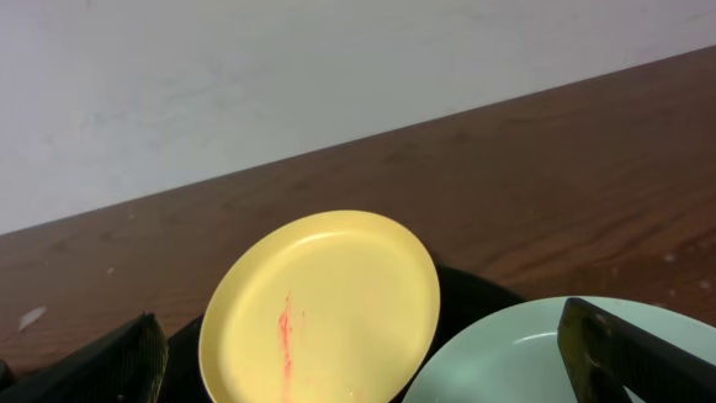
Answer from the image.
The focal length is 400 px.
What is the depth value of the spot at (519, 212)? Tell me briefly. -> Measured from the camera, the spot at (519, 212) is 0.378m away.
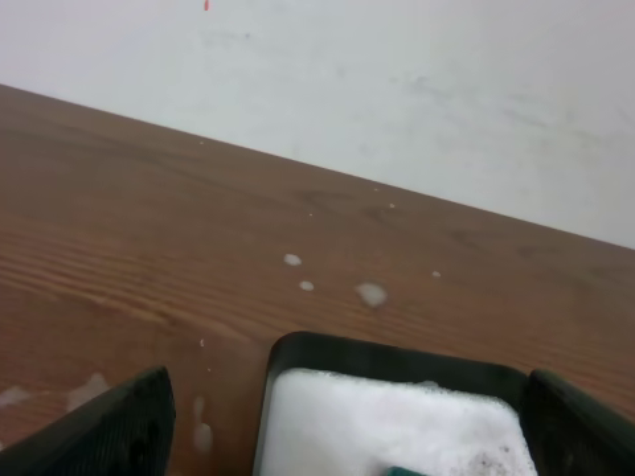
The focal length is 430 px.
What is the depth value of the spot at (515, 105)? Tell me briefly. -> Measured from the camera, the spot at (515, 105) is 0.521m away.
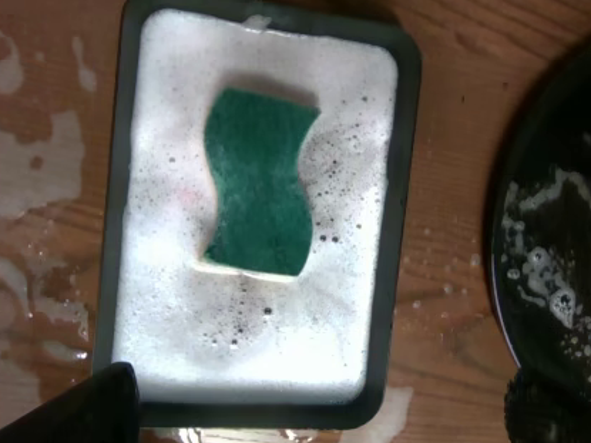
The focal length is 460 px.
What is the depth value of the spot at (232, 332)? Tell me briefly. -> Measured from the camera, the spot at (232, 332) is 0.319m away.
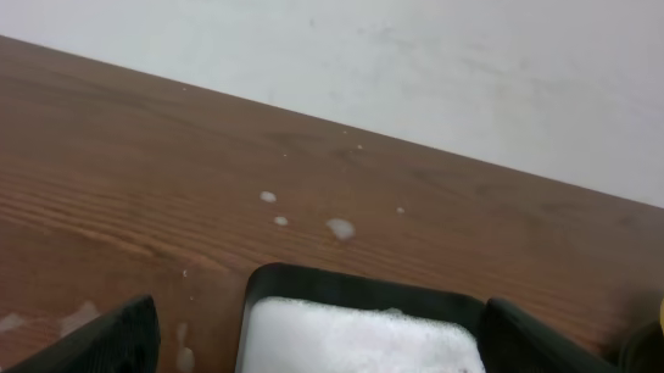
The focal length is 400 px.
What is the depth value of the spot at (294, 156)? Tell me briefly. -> Measured from the camera, the spot at (294, 156) is 0.476m away.
